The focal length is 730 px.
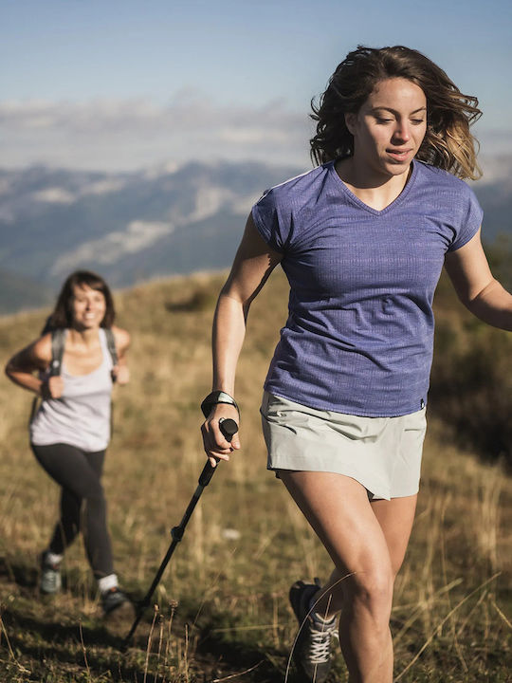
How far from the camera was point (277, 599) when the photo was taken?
4.55 metres

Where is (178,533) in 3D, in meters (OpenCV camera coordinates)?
(-0.33, 0.83, 3.15)

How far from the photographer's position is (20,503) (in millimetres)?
7098

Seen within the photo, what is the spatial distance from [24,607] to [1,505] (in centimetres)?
313

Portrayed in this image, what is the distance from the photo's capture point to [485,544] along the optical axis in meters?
6.57

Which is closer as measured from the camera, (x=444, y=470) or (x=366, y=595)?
(x=366, y=595)

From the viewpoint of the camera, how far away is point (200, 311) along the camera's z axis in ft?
66.2

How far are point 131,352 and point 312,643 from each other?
1414 cm

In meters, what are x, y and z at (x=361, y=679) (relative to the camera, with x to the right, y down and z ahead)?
(0.34, 1.10, 2.38)

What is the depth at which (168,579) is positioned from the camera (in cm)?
493

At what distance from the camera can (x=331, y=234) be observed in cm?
243

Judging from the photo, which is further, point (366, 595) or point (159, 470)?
point (159, 470)

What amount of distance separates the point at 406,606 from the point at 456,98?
2.89 m

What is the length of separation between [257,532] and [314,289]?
5.43 metres

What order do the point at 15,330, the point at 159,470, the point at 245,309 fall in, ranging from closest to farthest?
the point at 245,309 < the point at 159,470 < the point at 15,330

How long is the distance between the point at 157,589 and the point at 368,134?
322cm

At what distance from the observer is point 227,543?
691 cm

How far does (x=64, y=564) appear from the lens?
17.3ft

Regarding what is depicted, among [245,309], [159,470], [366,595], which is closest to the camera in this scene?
[366,595]

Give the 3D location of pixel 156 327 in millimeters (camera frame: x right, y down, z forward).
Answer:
(-2581, -358, 19062)

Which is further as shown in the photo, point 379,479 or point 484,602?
point 484,602

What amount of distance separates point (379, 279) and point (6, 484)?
6.97m

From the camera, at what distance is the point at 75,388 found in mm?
4488
